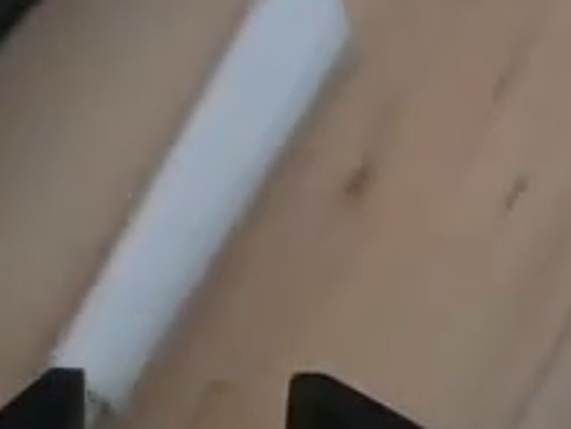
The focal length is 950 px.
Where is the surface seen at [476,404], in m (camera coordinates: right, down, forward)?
(0.031, 0.032, 0.166)

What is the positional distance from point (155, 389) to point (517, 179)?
0.077 meters

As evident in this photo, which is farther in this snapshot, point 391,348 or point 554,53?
point 554,53

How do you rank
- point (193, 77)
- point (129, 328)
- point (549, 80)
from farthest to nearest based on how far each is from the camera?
1. point (549, 80)
2. point (193, 77)
3. point (129, 328)

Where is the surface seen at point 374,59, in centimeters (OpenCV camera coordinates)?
(1.5, -2.7, 17.5)

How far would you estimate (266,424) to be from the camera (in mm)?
152

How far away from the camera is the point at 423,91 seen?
17.7 centimetres

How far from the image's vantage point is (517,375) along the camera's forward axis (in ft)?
0.558

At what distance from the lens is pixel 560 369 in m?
0.173

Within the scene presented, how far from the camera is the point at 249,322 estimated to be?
155 millimetres

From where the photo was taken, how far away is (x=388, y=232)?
168mm

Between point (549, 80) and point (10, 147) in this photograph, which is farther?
point (549, 80)

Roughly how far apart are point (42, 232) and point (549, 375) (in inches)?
3.57

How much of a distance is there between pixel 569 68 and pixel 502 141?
0.85 inches

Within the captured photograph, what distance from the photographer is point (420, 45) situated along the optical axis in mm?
179

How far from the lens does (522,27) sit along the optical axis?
0.188 metres

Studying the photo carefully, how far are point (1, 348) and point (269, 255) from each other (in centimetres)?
4.7

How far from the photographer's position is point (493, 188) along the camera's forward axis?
6.98 inches

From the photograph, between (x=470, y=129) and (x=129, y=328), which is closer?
(x=129, y=328)

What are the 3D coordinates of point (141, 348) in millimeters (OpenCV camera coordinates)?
(-22, 21, 143)

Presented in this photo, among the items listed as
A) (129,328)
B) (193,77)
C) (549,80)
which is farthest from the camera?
(549,80)
